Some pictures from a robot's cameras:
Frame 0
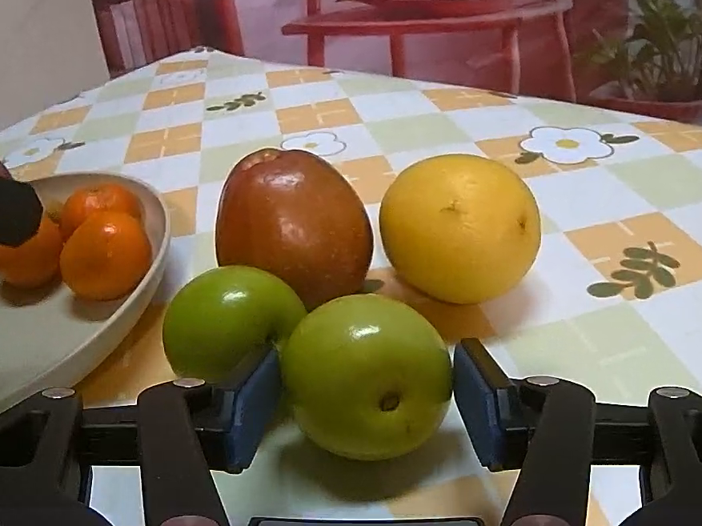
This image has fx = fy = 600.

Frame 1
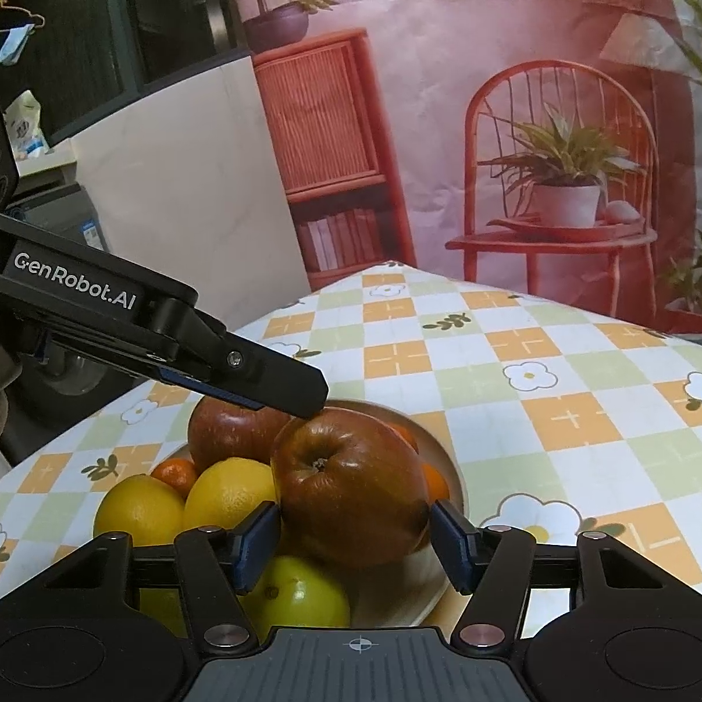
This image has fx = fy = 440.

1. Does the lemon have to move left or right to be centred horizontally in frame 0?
Left.
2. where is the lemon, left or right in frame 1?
Left.
